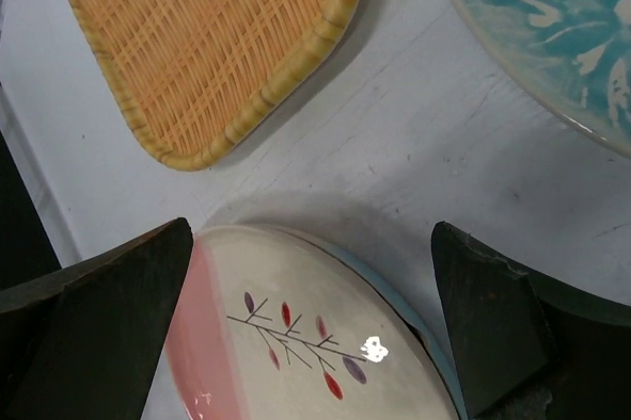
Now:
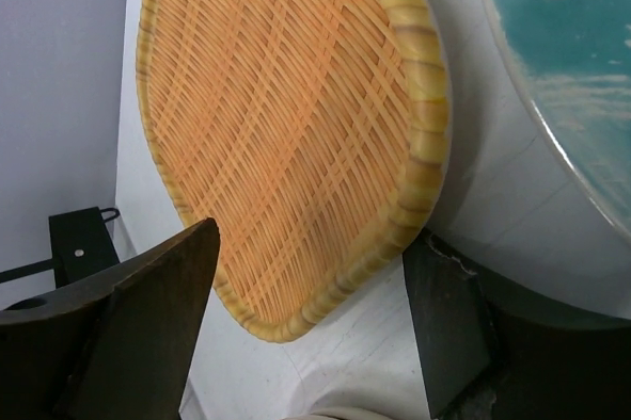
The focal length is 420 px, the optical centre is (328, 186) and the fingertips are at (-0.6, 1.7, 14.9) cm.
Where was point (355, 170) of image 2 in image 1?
[286, 5]
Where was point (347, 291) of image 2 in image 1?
[271, 104]
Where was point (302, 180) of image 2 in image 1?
[235, 22]
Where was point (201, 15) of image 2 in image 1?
out of view
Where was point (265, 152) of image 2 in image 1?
[198, 0]
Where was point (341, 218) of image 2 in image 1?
[270, 47]
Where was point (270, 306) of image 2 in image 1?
[190, 140]
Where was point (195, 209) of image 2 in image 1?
[116, 56]
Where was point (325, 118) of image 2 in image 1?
out of view
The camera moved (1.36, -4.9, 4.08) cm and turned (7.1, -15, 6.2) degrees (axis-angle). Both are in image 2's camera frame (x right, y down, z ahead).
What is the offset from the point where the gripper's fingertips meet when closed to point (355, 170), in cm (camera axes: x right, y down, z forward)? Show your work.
In image 1: (286, 5)
Lens distortion: small
Corrected for the turn = (286, 5) rotated by (-7.1, 15, -6.2) degrees = (380, 63)
Shift in y = 63 − 170 = -107 px
Pixels from centre = 63 − 186 = -123 px
Depth = (focal length × move down − pixels from centre × move ahead) / shift = (420 × (-4.9) − (-123) × 4.08) / (-107) = (-2058 − (-501.84)) / (-107) = -1556.16 / (-107) = 14.5 cm
Right of the camera = (x − centre x) × depth / focal length = (355 − 328) × 14.5 / 420 = 0.9 cm
Down from the camera = (y − centre y) × depth / focal length = (170 − 186) × 14.5 / 420 = -0.6 cm
Offset = (right, down, depth) − fingertips = (0.9, -0.6, 14.5) − (-0.6, 1.7, 14.9) = (1.5, -2.3, -0.4) cm
Would closing now pinch that exact spot? no
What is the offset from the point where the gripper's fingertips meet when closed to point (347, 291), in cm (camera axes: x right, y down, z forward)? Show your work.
In image 1: (271, 104)
Lens distortion: small
Corrected for the turn = (271, 104) rotated by (-7.1, 15, -6.2) degrees = (376, 158)
Shift in y = 158 − 291 = -133 px
Pixels from centre = 158 − 186 = -28 px
Depth = (focal length × move down − pixels from centre × move ahead) / shift = (420 × (-4.9) − (-28) × 4.08) / (-133) = (-2058 − (-114.24)) / (-133) = -1943.76 / (-133) = 14.6 cm
Right of the camera = (x − centre x) × depth / focal length = (347 − 328) × 14.6 / 420 = 0.7 cm
Down from the camera = (y − centre y) × depth / focal length = (291 − 186) × 14.6 / 420 = 3.6 cm
Offset = (right, down, depth) − fingertips = (0.7, 3.6, 14.6) − (-0.6, 1.7, 14.9) = (1.3, 1.9, -0.3) cm
Would closing now pinch that exact spot? maybe
